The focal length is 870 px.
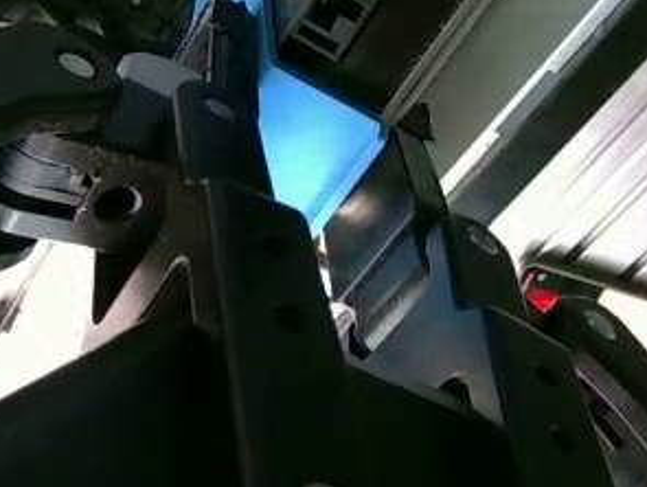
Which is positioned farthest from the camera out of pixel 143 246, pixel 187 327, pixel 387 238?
pixel 387 238

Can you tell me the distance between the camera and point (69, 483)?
6.6 cm

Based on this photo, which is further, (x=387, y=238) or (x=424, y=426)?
(x=387, y=238)

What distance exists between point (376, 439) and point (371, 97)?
0.078m

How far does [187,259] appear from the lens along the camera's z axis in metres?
0.090

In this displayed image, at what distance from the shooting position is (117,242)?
0.362ft

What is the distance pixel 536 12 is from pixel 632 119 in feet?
0.470

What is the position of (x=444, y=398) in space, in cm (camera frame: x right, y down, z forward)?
(1.3, 1.6, 9.6)

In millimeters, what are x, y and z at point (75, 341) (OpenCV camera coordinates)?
(-180, 71, 627)

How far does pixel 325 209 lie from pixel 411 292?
1.30 inches

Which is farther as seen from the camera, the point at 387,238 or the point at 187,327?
the point at 387,238

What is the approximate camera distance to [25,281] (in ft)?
1.923

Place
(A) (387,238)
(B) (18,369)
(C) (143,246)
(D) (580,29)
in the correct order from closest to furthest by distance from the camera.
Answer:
1. (C) (143,246)
2. (A) (387,238)
3. (D) (580,29)
4. (B) (18,369)

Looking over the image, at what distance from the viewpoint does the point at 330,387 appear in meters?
0.079

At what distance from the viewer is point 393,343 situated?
12.3cm

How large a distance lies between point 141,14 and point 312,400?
431 mm

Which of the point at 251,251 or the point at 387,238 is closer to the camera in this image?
the point at 251,251

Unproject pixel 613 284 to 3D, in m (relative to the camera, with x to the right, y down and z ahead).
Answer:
(0.190, 0.025, 0.598)

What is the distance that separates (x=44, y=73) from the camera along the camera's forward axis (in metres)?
0.099

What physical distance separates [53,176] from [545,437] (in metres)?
0.062

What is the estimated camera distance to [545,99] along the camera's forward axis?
337 mm

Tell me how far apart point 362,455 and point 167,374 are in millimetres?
19

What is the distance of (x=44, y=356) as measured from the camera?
25.07 inches
